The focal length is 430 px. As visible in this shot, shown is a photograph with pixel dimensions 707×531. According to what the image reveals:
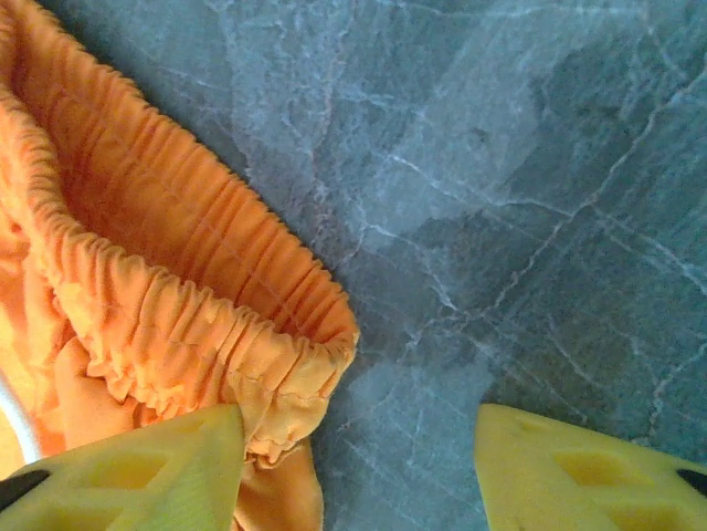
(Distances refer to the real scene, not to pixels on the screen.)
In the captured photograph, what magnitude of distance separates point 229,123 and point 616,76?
0.256ft

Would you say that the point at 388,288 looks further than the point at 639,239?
Yes

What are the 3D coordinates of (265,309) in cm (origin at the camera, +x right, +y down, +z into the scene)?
(-2.1, 1.1, 9.8)

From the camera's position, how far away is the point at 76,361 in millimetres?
104

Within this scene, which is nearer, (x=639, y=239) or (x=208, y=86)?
(x=639, y=239)

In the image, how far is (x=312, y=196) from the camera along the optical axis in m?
0.096

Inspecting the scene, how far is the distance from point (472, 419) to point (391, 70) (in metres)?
0.073

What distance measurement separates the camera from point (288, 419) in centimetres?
9.0

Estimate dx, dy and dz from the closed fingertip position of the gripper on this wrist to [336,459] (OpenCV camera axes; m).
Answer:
(-0.006, 0.018, 0.023)

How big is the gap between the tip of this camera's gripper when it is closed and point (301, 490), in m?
0.026

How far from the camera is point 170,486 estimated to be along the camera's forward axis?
6.1 cm

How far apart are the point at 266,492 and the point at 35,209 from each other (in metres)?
0.081

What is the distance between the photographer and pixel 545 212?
7.4 cm

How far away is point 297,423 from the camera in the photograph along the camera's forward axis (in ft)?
0.300

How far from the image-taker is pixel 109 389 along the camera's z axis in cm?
10.0

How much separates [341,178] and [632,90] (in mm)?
53

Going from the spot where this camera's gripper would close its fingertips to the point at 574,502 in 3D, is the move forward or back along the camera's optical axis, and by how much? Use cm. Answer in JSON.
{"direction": "back", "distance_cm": 3.7}

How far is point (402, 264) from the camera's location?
0.295ft

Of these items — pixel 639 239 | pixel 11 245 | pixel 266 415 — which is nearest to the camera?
pixel 639 239

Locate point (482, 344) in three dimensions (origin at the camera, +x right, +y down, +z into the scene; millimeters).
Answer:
(25, 17, 87)

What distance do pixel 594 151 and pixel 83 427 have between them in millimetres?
123

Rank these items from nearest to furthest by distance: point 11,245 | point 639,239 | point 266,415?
point 639,239
point 266,415
point 11,245

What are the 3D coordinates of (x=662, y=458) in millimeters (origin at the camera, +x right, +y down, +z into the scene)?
(48, 31, 67)

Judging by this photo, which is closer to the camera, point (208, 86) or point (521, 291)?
point (521, 291)

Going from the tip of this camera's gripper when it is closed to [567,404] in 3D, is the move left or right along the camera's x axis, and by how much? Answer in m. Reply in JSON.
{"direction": "right", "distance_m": 0.040}

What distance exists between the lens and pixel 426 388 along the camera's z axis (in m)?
0.096

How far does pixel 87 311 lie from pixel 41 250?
1.9 centimetres
